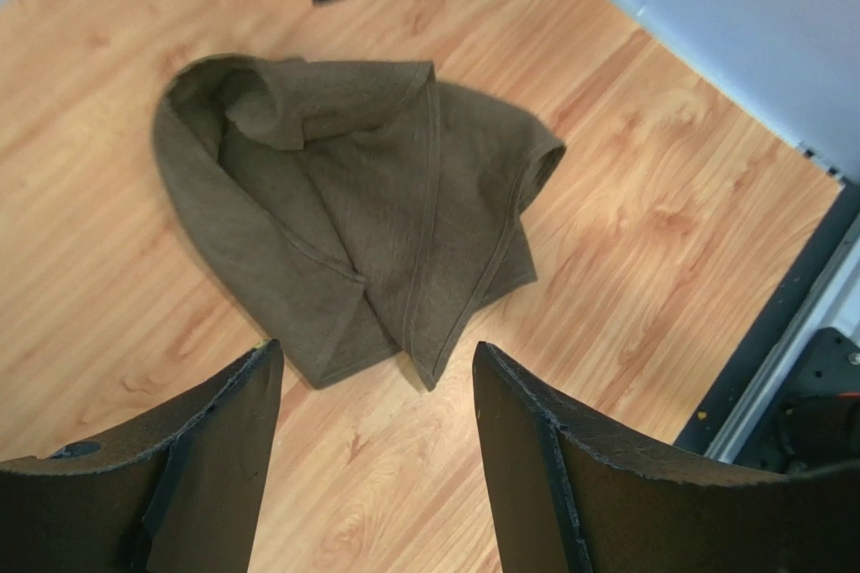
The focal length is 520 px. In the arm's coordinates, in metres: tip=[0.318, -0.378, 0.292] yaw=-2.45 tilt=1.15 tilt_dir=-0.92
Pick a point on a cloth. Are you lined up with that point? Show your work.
Cloth: at (357, 173)
Spot straight below the gripper: (349, 407)
Offset right in the picture ≈ 0.001 m
Offset up in the picture ≈ 0.200 m
Picture right, in the arm's axes = (cos(yaw), sin(yaw)) = (cos(-2.45), sin(-2.45)) = (-0.770, -0.638)
Picture up, in the arm's axes = (-sin(yaw), cos(yaw)) = (0.638, -0.770)
Move = offset right * picture right + offset up * picture up = 0.001 * (-0.770, -0.638) + 0.200 * (0.638, -0.770) = (0.127, -0.155) m
Target = tip + move = (0.318, -0.378) + (0.127, -0.155) = (0.445, -0.533) m
Length of the move = sqrt(0.127^2 + (-0.155)^2) = 0.200 m
Lined up (within 0.02 m)? 0.200 >= 0.02, so no
